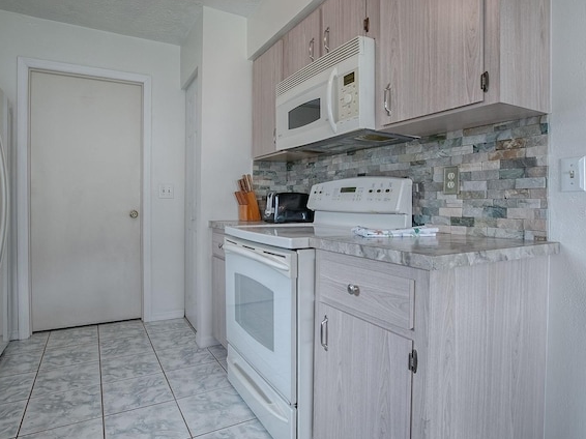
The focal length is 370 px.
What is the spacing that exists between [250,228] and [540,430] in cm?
138

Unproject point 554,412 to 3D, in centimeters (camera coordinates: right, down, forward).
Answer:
(84, 62, 121)

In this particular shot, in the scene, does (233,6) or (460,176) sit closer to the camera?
(460,176)

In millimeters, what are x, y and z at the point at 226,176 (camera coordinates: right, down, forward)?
(-477, -307, 2632)

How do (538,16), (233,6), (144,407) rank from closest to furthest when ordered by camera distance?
1. (538,16)
2. (144,407)
3. (233,6)

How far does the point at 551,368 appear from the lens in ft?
4.00

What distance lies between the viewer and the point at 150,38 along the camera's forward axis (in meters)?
2.99

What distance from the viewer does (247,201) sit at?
2582 mm

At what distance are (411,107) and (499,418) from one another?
1040 mm

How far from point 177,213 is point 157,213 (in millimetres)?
162

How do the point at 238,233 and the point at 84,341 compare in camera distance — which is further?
the point at 84,341

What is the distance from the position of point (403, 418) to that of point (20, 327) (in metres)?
2.81

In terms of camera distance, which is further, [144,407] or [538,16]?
[144,407]

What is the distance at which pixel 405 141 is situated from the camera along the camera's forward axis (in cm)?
175

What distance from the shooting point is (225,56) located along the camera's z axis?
8.54 ft

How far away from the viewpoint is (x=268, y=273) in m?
1.55

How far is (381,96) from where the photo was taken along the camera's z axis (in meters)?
1.51

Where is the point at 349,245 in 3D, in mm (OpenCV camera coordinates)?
(175, 82, 1161)

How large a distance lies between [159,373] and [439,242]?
1.75 m

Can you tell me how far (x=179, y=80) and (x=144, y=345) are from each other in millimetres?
2135

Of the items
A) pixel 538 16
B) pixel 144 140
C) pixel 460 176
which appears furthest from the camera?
pixel 144 140

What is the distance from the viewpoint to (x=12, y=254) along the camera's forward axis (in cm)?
263

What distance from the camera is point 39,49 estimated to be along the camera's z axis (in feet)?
8.77
